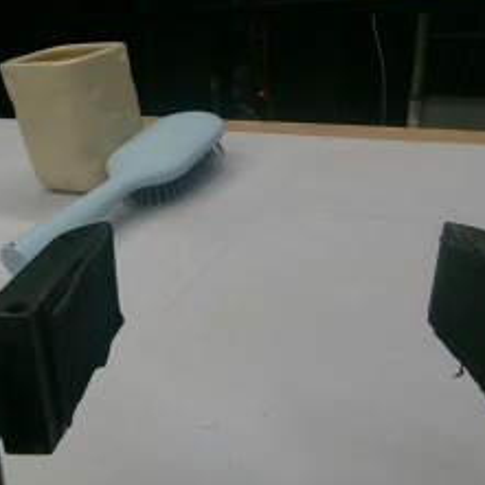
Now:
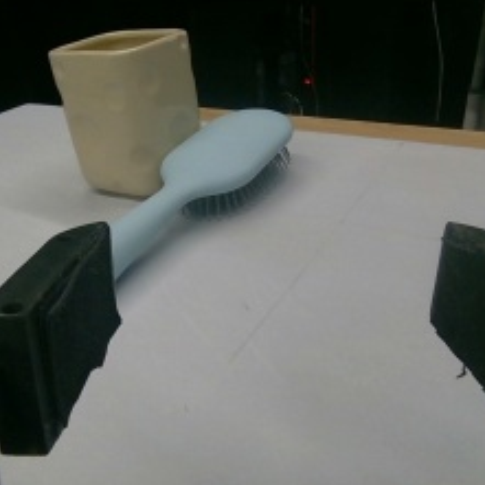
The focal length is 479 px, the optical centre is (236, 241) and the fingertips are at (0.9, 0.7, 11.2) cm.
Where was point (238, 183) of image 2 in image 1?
[174, 174]
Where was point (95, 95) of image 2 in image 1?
[43, 101]
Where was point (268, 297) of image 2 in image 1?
[198, 265]
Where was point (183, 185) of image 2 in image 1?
[125, 177]
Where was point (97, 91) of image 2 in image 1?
[45, 97]
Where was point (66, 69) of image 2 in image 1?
[16, 78]
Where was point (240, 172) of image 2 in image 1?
[176, 165]
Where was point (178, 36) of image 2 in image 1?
[117, 48]
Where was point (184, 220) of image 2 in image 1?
[127, 208]
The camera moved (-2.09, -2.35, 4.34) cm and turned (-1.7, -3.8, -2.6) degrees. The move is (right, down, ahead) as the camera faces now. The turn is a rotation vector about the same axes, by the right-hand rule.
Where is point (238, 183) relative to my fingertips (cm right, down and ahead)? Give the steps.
Same point in image 1: (174, 174)
Lens distortion: small
With the camera's turn undone = (174, 174) rotated by (1.7, 3.8, 2.6) degrees = (209, 158)
Disparity in x = 209 − 238 = -29 px
Pixels from centre = 209 − 236 = -27 px
Depth = (focal length × move right − pixels from centre × move ahead) / disparity = (479 × (-2.09) − (-27) × 4.34) / (-29) = (-1001.11 − (-117.18)) / (-29) = -883.93 / (-29) = 30.5 cm
Right of the camera = (x − centre x) × depth / focal length = (238 − 236) × 30.5 / 479 = 0.1 cm
Down from the camera = (y − centre y) × depth / focal length = (183 − 241) × 30.5 / 479 = -3.7 cm
From the fingertips = (right, down, depth) − fingertips = (0.1, -3.7, 30.5) − (0.9, 0.7, 11.2) = (-0.8, -4.4, 19.3) cm
Between the fingers? no
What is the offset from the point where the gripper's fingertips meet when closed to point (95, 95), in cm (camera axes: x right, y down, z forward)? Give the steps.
Same point in image 1: (43, 101)
Lens distortion: small
With the camera's turn undone = (43, 101) rotated by (1.7, 3.8, 2.6) degrees = (84, 81)
Disparity in y = 81 − 95 = -14 px
Pixels from centre = 81 − 241 = -160 px
Depth = (focal length × move down − pixels from centre × move ahead) / disparity = (479 × (-2.35) − (-160) × 4.34) / (-14) = (-1125.65 − (-694.4)) / (-14) = -431.25 / (-14) = 30.8 cm
Right of the camera = (x − centre x) × depth / focal length = (95 − 236) × 30.8 / 479 = -9.1 cm
Down from the camera = (y − centre y) × depth / focal length = (95 − 241) × 30.8 / 479 = -9.4 cm
From the fingertips = (right, down, depth) − fingertips = (-9.1, -9.4, 30.8) − (0.9, 0.7, 11.2) = (-10.0, -10.1, 19.6) cm
Between the fingers? no
